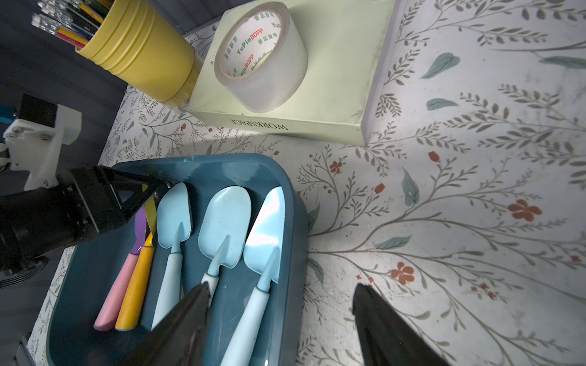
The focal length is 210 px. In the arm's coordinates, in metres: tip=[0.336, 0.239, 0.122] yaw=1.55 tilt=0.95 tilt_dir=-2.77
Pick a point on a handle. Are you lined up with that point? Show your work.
Handle: pixel (239, 352)
Going straight down, the gripper lands at: (342, 283)
Offset right in the image ≈ -0.094 m
Offset up in the image ≈ -0.056 m
Image right, in the arm's axes = (cos(yaw), sin(yaw)) = (cos(1.55), sin(1.55)) = (0.021, 1.000)
Image up, in the arm's axes = (-sin(yaw), cos(yaw)) = (-1.000, 0.021)
Move = offset right × image right + offset up × image up = -0.094 × (0.021, 1.000) + (-0.056) × (-1.000, 0.021) = (0.054, -0.095) m
Goal = tip + move = (0.336, 0.239) + (0.054, -0.095) = (0.390, 0.144) m
Length of the move = √(0.054² + (-0.095)²) = 0.109 m
Lined up (within 0.02 m)? 0.109 ≥ 0.02, so no
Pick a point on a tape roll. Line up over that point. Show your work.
Tape roll: pixel (257, 55)
Going straight down, the gripper lands at: (342, 283)
Offset right in the image ≈ -0.070 m
Offset up in the image ≈ 0.247 m
Image right, in the arm's axes = (cos(yaw), sin(yaw)) = (cos(1.55), sin(1.55)) = (0.021, 1.000)
Image up, in the arm's axes = (-sin(yaw), cos(yaw)) = (-1.000, 0.021)
Move = offset right × image right + offset up × image up = -0.070 × (0.021, 1.000) + 0.247 × (-1.000, 0.021) = (-0.248, -0.065) m
Goal = tip + move = (0.336, 0.239) + (-0.248, -0.065) = (0.088, 0.174) m
Length of the move = √((-0.248)² + (-0.065)²) = 0.256 m
Lined up before moving (within 0.02 m)? 0.256 ≥ 0.02, so no
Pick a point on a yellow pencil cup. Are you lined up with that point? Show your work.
Yellow pencil cup: pixel (137, 46)
Going straight down, the gripper lands at: (342, 283)
Offset right in the image ≈ -0.215 m
Offset up in the image ≈ 0.265 m
Image right, in the arm's axes = (cos(yaw), sin(yaw)) = (cos(1.55), sin(1.55)) = (0.021, 1.000)
Image up, in the arm's axes = (-sin(yaw), cos(yaw)) = (-1.000, 0.021)
Move = offset right × image right + offset up × image up = -0.215 × (0.021, 1.000) + 0.265 × (-1.000, 0.021) = (-0.270, -0.209) m
Goal = tip + move = (0.336, 0.239) + (-0.270, -0.209) = (0.066, 0.030) m
Length of the move = √((-0.270)² + (-0.209)²) = 0.341 m
Lined up (within 0.02 m)? 0.341 ≥ 0.02, so no
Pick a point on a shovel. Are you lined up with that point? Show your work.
Shovel: pixel (263, 245)
Going straight down, the gripper lands at: (342, 283)
Offset right in the image ≈ -0.076 m
Offset up in the image ≈ 0.032 m
Image right, in the arm's axes = (cos(yaw), sin(yaw)) = (cos(1.55), sin(1.55)) = (0.021, 1.000)
Image up, in the arm's axes = (-sin(yaw), cos(yaw)) = (-1.000, 0.021)
Move = offset right × image right + offset up × image up = -0.076 × (0.021, 1.000) + 0.032 × (-1.000, 0.021) = (-0.034, -0.075) m
Goal = tip + move = (0.336, 0.239) + (-0.034, -0.075) = (0.302, 0.164) m
Length of the move = √((-0.034)² + (-0.075)²) = 0.082 m
Lined up (within 0.02 m)? 0.082 ≥ 0.02, so no
